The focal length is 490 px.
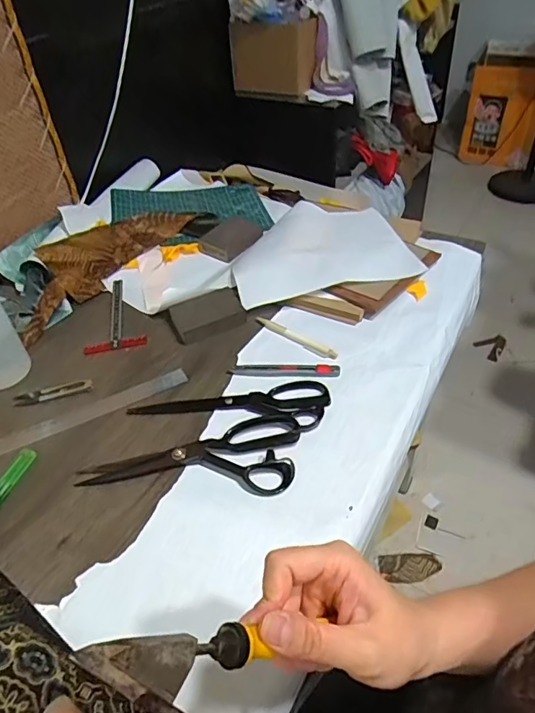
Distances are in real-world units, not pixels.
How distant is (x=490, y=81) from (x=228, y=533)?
2643 millimetres

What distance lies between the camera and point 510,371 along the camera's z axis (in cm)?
158.8

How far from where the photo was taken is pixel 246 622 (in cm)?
27.1

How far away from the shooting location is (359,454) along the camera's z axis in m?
0.56

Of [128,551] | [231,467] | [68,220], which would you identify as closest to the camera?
[128,551]

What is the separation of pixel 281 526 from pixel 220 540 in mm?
60

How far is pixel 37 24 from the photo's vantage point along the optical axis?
3.706 feet

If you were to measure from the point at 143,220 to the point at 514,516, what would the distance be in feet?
3.65

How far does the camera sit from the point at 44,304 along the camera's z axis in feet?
2.47

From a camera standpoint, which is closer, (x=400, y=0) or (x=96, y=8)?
(x=96, y=8)

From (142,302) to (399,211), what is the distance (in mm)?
1200

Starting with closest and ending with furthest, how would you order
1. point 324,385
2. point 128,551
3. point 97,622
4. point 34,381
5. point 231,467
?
point 97,622, point 128,551, point 231,467, point 324,385, point 34,381

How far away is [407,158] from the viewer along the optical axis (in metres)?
1.69

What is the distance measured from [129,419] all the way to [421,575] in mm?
866

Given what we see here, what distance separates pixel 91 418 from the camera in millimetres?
607

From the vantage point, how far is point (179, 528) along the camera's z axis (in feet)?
1.61

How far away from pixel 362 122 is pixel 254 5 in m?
0.41

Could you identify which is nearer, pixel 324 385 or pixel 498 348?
pixel 324 385

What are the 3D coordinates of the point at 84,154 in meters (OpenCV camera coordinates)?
(-0.491, -0.543, 1.326)

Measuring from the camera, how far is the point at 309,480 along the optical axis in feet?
1.72

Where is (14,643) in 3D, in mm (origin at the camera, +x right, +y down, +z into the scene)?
(-100, 113, 195)

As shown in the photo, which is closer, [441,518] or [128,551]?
[128,551]

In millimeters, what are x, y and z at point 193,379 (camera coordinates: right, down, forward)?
(-97, 31, 648)
